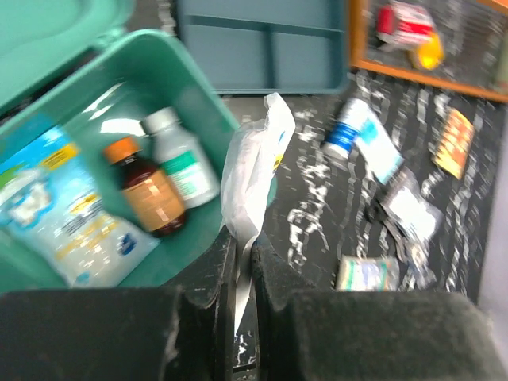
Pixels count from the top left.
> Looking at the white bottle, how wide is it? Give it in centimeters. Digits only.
4.3
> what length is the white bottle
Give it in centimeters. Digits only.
9.9
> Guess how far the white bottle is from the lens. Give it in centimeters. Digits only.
29.7
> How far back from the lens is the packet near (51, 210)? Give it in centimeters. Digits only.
27.2
